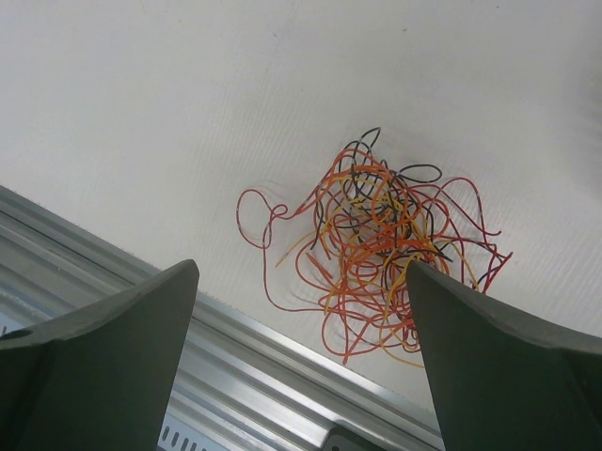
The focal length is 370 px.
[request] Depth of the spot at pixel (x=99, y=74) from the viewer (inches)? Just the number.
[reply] 13.2
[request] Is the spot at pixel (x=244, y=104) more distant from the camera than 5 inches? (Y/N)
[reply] Y
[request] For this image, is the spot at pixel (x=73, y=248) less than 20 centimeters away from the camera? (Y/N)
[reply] N
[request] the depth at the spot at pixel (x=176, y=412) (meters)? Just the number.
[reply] 0.345
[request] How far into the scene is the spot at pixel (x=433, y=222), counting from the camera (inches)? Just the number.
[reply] 10.9
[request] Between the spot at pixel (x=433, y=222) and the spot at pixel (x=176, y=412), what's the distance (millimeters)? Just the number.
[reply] 294
